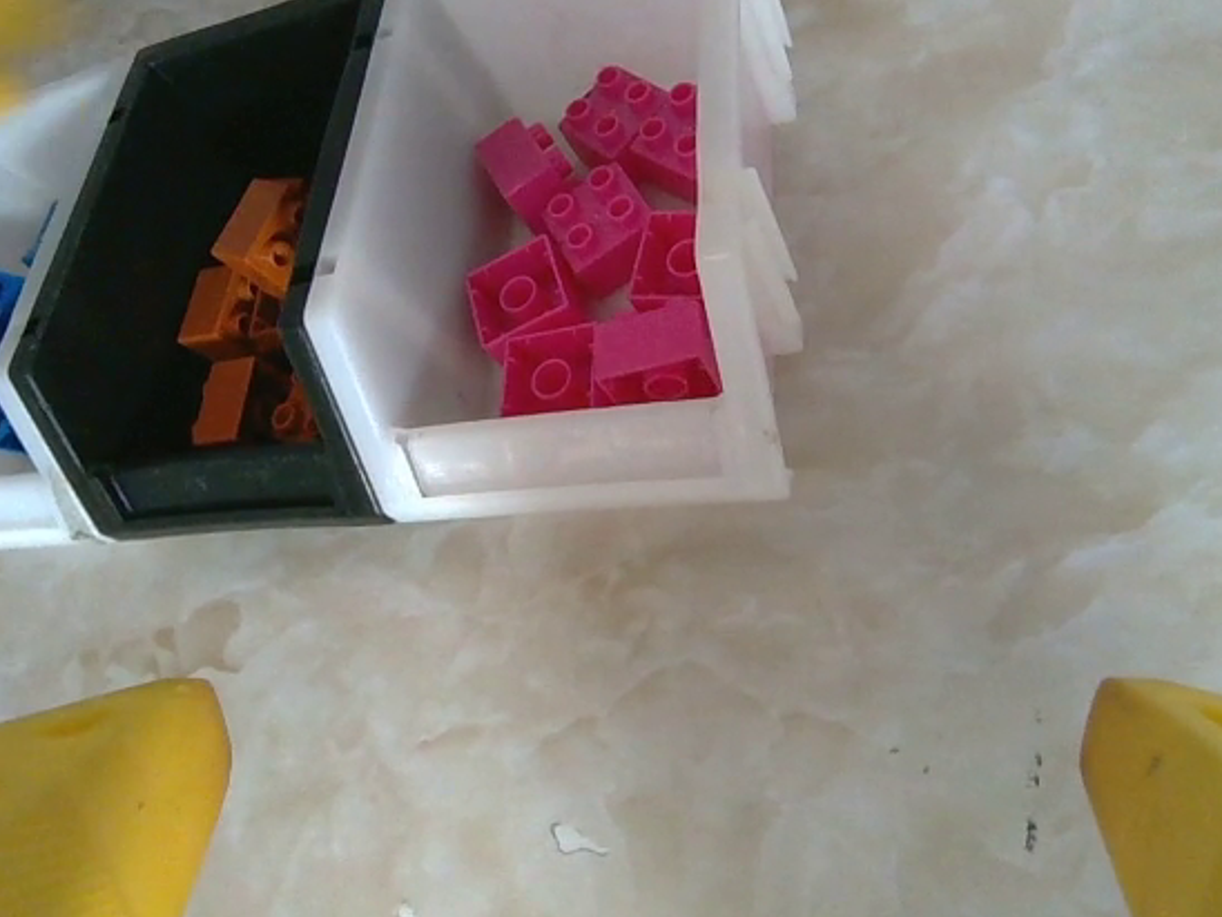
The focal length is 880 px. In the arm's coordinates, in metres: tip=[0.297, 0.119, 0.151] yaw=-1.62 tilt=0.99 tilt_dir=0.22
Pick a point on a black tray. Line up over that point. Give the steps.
Black tray: pixel (230, 496)
Going straight down, the gripper lands at: (880, 795)
Error right in the image ≈ -0.187 m
Error up in the image ≈ 0.091 m
Image right, in the arm's axes = (cos(yaw), sin(yaw)) = (cos(-1.62), sin(-1.62)) = (-0.049, -0.999)
Image up, in the arm's axes = (-sin(yaw), cos(yaw)) = (0.999, -0.049)
Move = error right · image right + error up · image up = -0.187 · (-0.049, -0.999) + 0.091 · (0.999, -0.049) = (0.100, 0.182) m
New position = tip + move = (0.297, 0.119) + (0.100, 0.182) = (0.397, 0.301) m
Distance to move = √(0.100² + 0.182²) = 0.208 m
Lined up before the move (within 0.02 m)? 0.208 ≥ 0.02, so no
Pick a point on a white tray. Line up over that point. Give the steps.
White tray: pixel (587, 462)
Going straight down, the gripper lands at: (880, 795)
Error right in the image ≈ -0.059 m
Error up in the image ≈ 0.080 m
Image right, in the arm's axes = (cos(yaw), sin(yaw)) = (cos(-1.62), sin(-1.62)) = (-0.049, -0.999)
Image up, in the arm's axes = (-sin(yaw), cos(yaw)) = (0.999, -0.049)
Move = error right · image right + error up · image up = -0.059 · (-0.049, -0.999) + 0.080 · (0.999, -0.049) = (0.083, 0.055) m
New position = tip + move = (0.297, 0.119) + (0.083, 0.055) = (0.380, 0.174) m
Distance to move = √(0.083² + 0.055²) = 0.100 m
Lined up before the move (within 0.02 m)? 0.100 ≥ 0.02, so no
